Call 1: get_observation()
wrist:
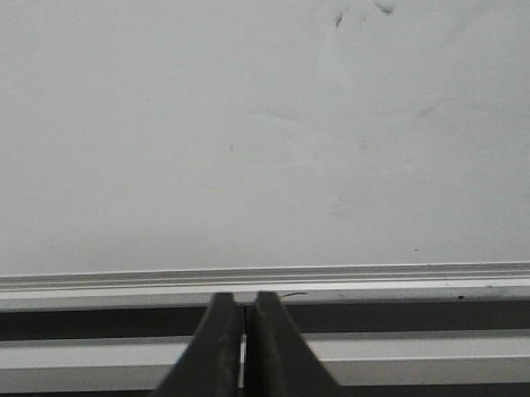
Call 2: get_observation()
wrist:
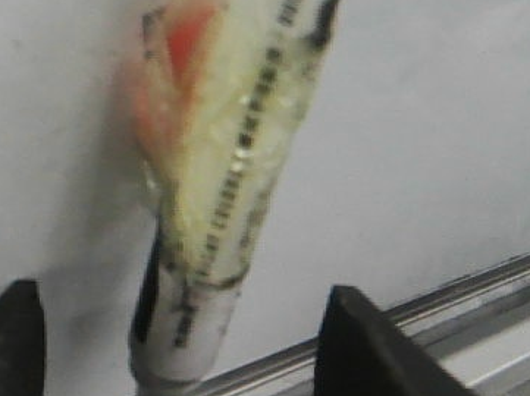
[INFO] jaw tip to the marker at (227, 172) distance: 1.3 in
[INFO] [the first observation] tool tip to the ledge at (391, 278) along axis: 4.8 in
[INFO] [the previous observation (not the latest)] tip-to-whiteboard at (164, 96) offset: 1.1 in left, then 0.9 in up, then 4.6 in forward
